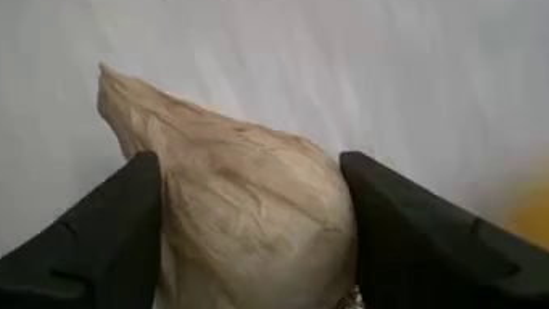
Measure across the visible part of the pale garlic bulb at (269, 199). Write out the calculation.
Real span ≈ 3.4 cm
Opposite edges: (162, 232), (342, 177)
Span in the image = √((342 - 162)² + (232 - 177)²) = 188 px
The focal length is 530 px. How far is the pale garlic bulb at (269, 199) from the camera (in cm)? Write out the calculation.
Depth = focal length × real span / span in the image = 530 × 3.4 / 188 = 9.6 cm
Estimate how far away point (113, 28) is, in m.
0.19
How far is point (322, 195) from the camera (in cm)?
9.2
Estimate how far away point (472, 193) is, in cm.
18.5
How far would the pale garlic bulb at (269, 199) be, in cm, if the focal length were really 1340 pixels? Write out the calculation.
Depth = focal length × real span / span in the image = 1340 × 3.4 / 188 = 24.2 cm
